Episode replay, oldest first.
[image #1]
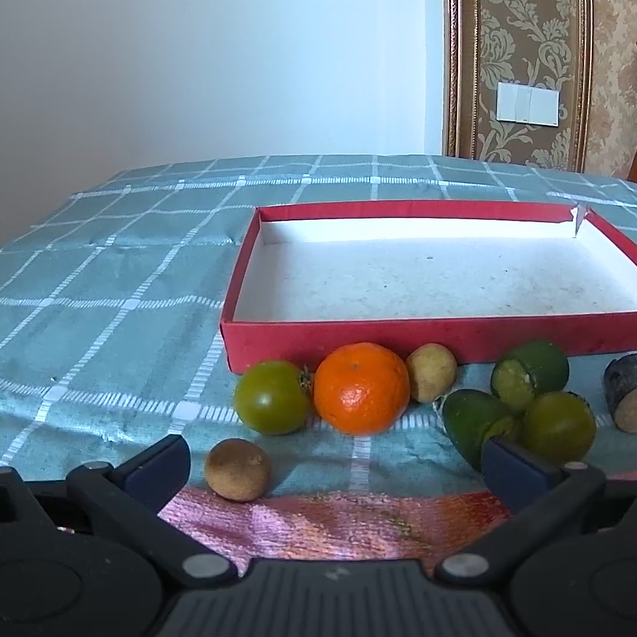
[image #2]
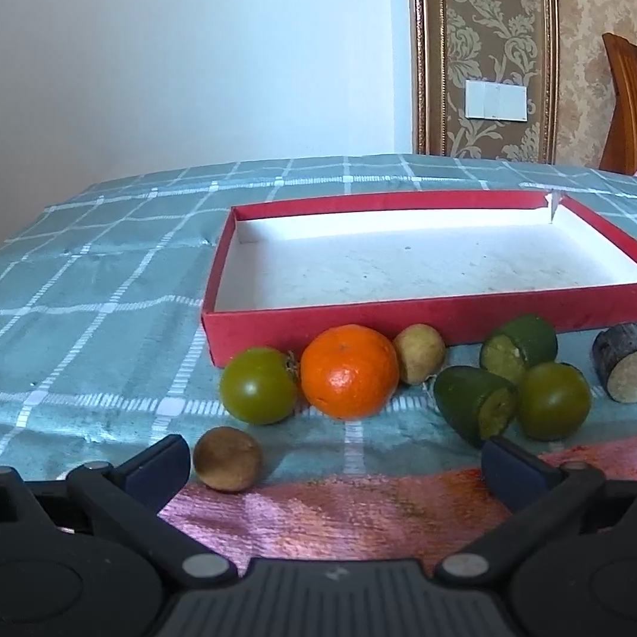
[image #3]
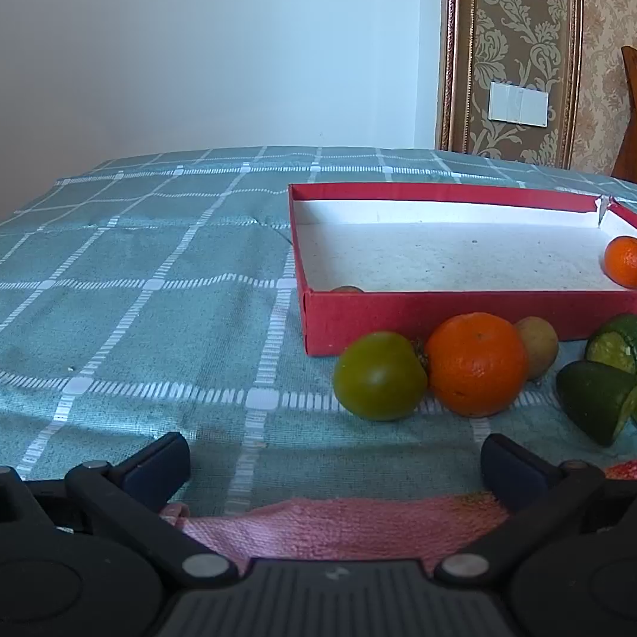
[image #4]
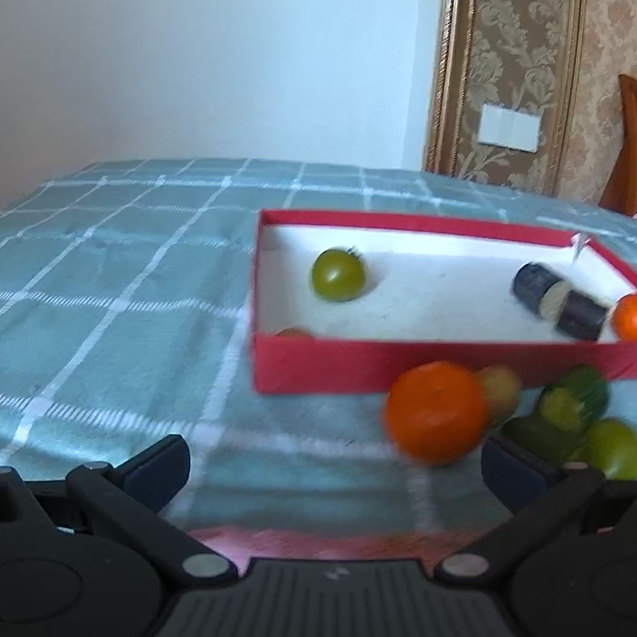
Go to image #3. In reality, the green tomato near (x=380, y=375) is 3.4 cm wide.
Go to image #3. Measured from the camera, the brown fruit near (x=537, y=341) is 18.5 cm away.
